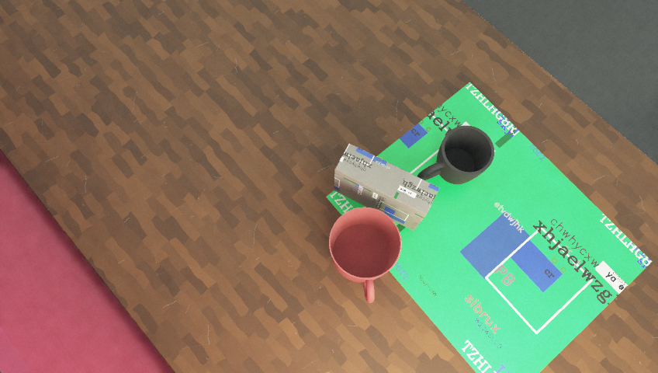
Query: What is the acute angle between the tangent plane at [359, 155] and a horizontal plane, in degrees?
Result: 0°
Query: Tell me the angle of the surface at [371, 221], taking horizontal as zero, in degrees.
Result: 86°
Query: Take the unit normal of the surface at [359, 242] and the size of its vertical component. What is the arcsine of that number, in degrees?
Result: 90°
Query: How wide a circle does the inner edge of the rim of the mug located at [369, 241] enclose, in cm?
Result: 9 cm
